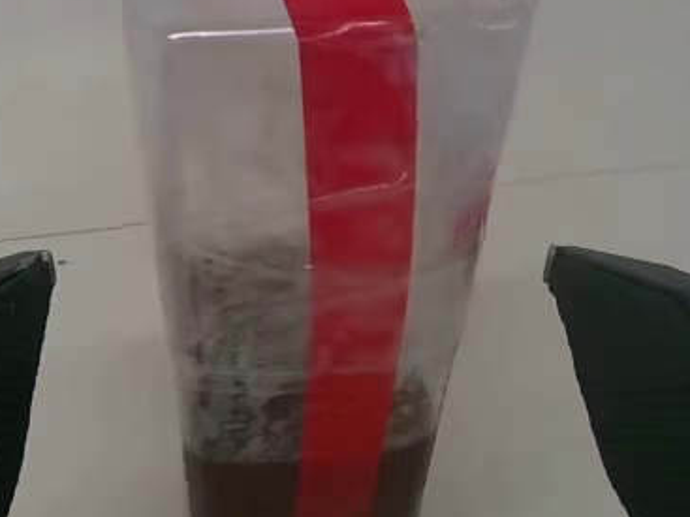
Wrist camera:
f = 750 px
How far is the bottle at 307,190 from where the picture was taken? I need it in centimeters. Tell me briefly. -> About 9.0 cm.
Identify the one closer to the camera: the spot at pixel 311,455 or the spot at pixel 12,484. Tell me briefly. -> Pretty sure it's the spot at pixel 12,484.
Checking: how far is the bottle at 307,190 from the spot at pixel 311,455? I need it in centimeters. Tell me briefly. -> I'd say 4.7 cm.
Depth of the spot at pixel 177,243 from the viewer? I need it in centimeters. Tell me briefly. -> 9.5 cm or so.
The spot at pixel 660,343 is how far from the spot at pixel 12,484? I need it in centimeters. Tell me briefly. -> My estimate is 7.1 cm.
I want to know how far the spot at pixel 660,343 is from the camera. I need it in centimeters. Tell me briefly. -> The spot at pixel 660,343 sits about 8.3 cm away.
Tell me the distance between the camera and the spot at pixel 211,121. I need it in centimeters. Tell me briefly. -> Its depth is about 8.3 cm.
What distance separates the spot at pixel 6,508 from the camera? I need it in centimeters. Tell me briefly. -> Roughly 7.7 cm.
